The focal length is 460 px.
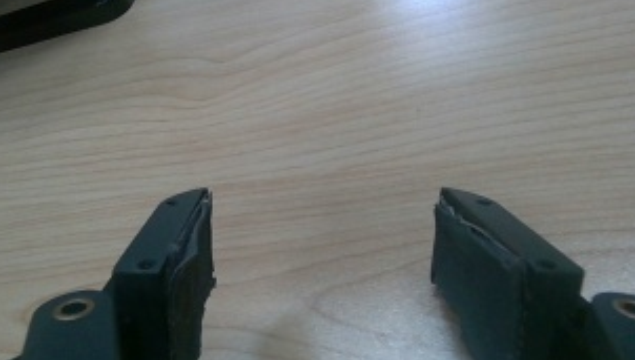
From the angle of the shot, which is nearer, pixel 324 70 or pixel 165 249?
pixel 165 249

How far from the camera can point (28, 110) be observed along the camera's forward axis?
0.230 metres

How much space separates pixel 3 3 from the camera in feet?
1.167

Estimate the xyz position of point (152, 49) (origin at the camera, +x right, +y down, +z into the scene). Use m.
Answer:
(-0.086, -0.068, 0.235)

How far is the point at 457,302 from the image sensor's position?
92 millimetres

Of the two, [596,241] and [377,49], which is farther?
[377,49]

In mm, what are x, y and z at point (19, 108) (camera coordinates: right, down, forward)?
(-159, -38, 234)

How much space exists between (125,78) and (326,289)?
0.161m

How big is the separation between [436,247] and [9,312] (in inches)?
5.51

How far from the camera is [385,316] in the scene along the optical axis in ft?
0.375

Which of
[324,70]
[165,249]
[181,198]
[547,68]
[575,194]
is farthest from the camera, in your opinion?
[324,70]

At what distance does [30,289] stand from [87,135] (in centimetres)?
7.7

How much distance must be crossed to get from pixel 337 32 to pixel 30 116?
161mm

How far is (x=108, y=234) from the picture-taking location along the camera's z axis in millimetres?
156

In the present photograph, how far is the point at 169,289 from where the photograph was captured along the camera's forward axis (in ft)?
0.227

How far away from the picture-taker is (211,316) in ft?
0.412

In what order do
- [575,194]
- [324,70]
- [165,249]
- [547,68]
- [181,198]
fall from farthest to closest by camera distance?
[324,70] → [547,68] → [575,194] → [181,198] → [165,249]

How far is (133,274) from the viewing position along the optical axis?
0.067 meters

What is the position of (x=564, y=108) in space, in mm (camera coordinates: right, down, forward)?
(73, -21, 142)

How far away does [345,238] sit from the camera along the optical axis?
5.17 inches

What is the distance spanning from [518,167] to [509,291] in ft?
0.236

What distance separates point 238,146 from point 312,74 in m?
0.043
